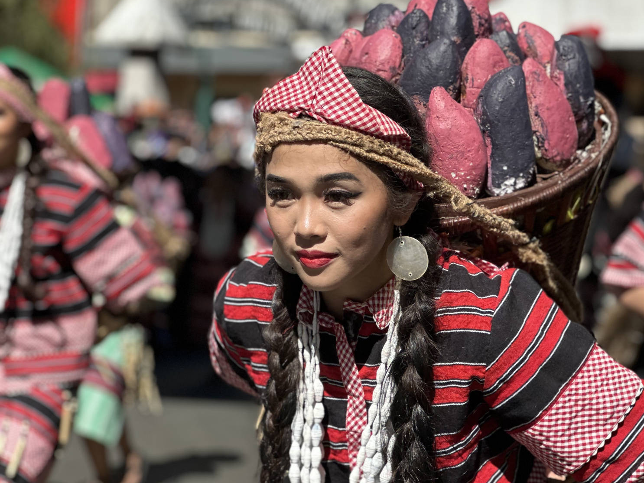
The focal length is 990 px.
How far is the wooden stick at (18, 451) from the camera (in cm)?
309.6
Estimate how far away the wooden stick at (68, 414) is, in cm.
341.8
